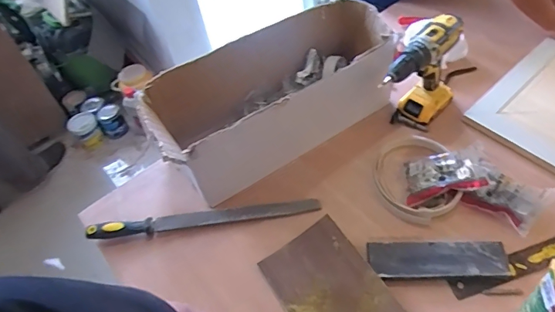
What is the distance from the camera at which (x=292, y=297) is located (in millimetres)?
708

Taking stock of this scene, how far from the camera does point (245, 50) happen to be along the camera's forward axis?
0.880 m

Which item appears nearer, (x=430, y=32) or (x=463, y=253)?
(x=463, y=253)

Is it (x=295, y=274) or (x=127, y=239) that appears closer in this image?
(x=295, y=274)

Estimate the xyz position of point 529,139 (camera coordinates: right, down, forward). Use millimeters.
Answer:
(519, -34, 869)

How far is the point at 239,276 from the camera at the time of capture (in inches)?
29.28

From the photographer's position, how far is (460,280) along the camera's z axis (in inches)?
27.16

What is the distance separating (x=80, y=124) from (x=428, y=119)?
1629 mm

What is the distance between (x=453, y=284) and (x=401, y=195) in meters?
0.174

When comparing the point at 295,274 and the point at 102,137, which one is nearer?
the point at 295,274

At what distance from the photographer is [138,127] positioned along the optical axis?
2.035m

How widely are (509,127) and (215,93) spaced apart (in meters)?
0.606

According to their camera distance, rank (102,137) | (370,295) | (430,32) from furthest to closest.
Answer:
(102,137) → (430,32) → (370,295)

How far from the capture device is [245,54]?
883 mm

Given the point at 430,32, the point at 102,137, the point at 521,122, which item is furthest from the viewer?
the point at 102,137

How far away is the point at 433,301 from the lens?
68.1cm

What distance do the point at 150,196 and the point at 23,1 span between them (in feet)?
5.647

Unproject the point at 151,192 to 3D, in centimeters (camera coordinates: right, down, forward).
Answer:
(-25.1, 7.2, 90.9)

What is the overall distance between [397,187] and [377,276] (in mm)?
184

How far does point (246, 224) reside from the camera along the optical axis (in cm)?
80.5

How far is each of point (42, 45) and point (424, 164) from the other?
1.822m

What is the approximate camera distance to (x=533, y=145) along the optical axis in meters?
0.873

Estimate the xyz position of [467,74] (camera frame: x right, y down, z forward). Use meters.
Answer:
(0.433, -0.185, 0.964)
